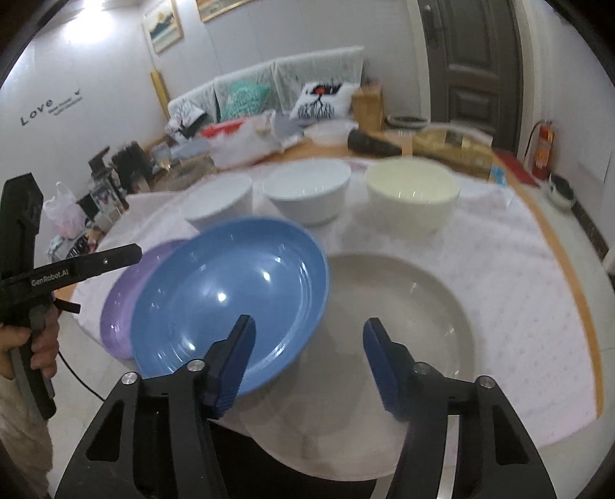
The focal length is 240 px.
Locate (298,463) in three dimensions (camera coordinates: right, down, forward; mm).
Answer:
(-5, 134, 114)

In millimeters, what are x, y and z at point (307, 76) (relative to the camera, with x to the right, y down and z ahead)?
(1, -1293, 1285)

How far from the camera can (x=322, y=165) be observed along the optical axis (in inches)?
13.14

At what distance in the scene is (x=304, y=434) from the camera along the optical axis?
0.144 meters

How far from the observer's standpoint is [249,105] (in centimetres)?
142.1

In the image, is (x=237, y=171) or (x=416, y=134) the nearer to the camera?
(x=416, y=134)

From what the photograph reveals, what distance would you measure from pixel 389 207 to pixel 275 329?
0.171 meters

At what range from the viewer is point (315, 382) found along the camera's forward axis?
0.173m

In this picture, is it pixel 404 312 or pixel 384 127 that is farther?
pixel 384 127

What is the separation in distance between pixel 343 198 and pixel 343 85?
56.11 inches

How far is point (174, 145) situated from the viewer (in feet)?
5.906

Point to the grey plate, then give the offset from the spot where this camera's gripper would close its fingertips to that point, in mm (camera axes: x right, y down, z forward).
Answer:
[408,307], offset (90, 5, 69)

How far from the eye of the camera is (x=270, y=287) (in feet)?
0.721

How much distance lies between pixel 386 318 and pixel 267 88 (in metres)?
1.794

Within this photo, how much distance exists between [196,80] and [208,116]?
449 mm

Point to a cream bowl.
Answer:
[412,200]

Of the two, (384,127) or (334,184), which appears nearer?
(334,184)

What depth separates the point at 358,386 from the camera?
0.538 feet

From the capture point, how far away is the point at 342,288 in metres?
0.229
